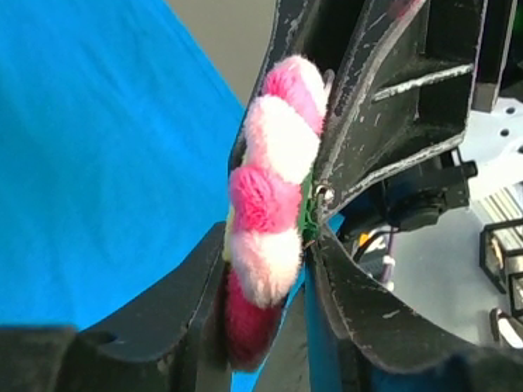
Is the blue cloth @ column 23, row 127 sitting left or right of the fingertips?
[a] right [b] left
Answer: b
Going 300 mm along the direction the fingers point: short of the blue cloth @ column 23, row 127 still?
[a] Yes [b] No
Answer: b
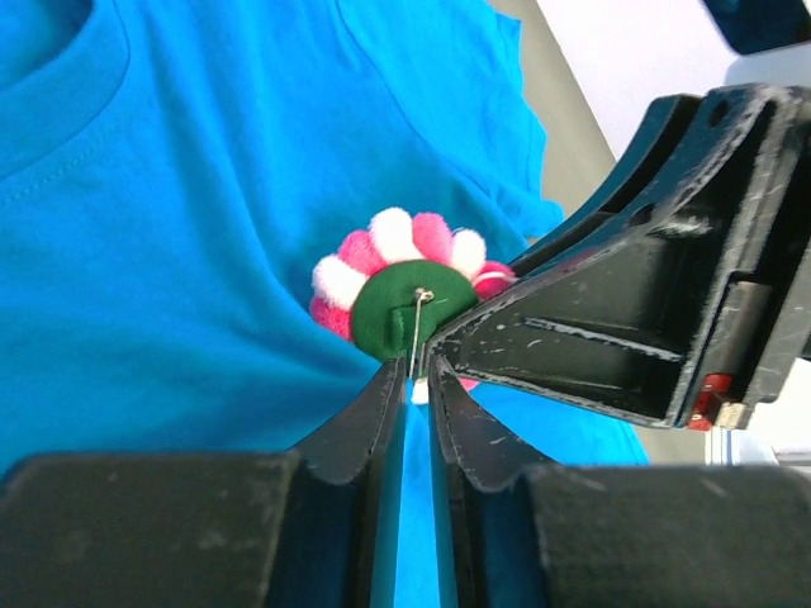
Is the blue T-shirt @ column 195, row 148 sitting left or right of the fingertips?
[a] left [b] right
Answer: a
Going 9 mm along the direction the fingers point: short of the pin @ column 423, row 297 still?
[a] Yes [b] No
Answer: a
